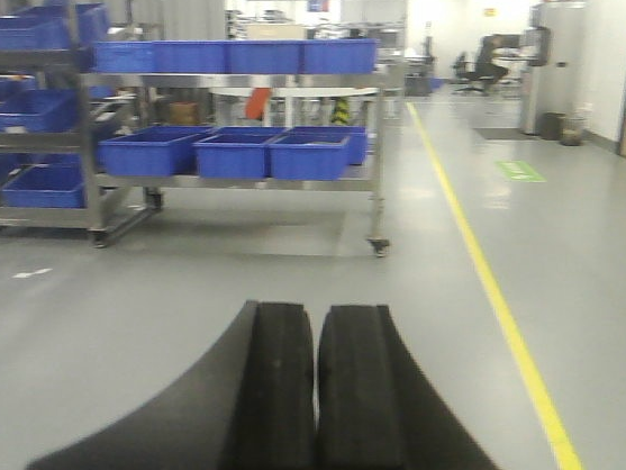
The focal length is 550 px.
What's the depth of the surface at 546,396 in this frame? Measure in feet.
The range from the camera to the surface at 546,396 is 5.4 feet.

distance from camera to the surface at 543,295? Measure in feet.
The depth of the surface at 543,295 is 7.4 feet.

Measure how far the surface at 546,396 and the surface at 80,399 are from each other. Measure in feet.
A straight line from the surface at 546,396 to the surface at 80,399 would be 4.4 feet long.

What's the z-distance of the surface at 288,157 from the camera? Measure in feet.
The z-distance from the camera to the surface at 288,157 is 8.1 feet.

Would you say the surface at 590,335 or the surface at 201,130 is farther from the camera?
From the camera's viewpoint, the farther of the surface at 590,335 and the surface at 201,130 is the surface at 201,130.

